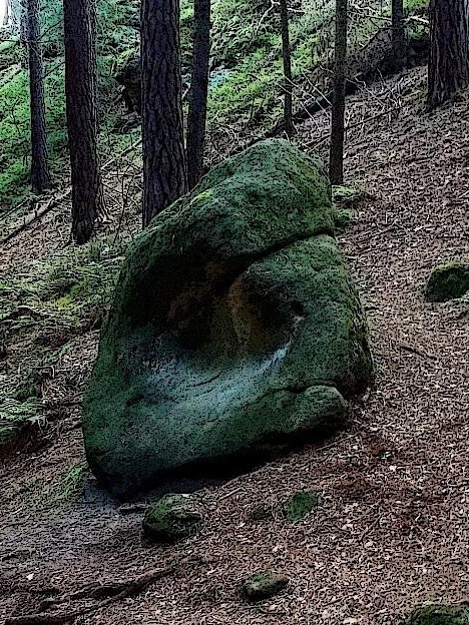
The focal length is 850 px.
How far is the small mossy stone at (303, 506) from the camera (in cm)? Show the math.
Endpoints: (285, 518), (314, 491)
Physical span ≈ 28.2 cm
Span in pixels = sqrt((314 - 285)^2 + (518 - 491)^2) = 40 px
Depth = focal length * physical span / span in pixels = 850 * 28.2 / 40 = 599.2 cm
